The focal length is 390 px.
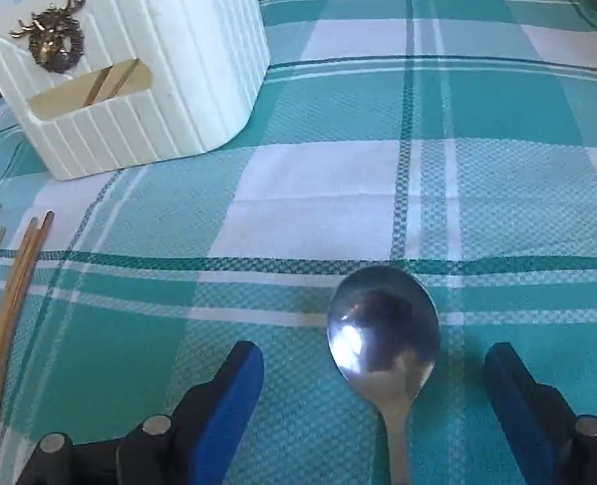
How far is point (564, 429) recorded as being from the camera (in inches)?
2.42

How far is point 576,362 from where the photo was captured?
0.10 meters

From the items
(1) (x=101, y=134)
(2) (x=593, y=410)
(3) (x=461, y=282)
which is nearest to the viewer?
(2) (x=593, y=410)

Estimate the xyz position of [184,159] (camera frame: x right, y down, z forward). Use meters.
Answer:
(-0.066, -0.047, 0.215)

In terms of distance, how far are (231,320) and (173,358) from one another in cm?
2.8

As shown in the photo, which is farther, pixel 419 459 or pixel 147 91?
pixel 147 91

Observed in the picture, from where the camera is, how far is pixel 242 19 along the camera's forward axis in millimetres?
203

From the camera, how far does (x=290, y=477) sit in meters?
0.11

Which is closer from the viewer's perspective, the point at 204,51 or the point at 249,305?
the point at 249,305

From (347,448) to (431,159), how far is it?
0.432 ft

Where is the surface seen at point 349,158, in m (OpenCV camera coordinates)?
(0.024, -0.041, 0.186)

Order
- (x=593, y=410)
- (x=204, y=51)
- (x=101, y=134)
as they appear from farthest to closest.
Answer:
1. (x=101, y=134)
2. (x=204, y=51)
3. (x=593, y=410)

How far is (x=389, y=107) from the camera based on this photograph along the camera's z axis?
8.09 inches

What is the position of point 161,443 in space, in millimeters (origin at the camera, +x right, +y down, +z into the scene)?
(-31, 41, 71)

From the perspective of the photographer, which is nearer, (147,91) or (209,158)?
(147,91)

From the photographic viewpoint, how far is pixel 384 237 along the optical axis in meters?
0.15

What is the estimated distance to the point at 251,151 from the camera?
0.20 m

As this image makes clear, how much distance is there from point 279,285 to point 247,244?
2.7 cm

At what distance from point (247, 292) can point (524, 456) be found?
0.11 meters

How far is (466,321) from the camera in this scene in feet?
0.41

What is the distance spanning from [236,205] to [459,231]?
100 mm

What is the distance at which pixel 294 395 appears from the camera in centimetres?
12.2

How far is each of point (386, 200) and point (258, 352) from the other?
87mm
